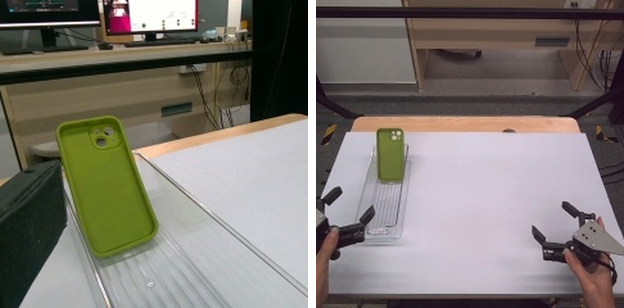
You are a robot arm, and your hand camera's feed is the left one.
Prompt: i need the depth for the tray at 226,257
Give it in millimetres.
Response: It's about 274 mm away.

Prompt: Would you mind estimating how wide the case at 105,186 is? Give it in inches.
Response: About 2.9 in.

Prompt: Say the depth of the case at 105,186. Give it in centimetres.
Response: Around 30.2 cm.

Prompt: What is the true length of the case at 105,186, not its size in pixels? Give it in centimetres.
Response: I'd say 15.4 cm.

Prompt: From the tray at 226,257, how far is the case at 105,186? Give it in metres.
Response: Estimated: 0.144 m.

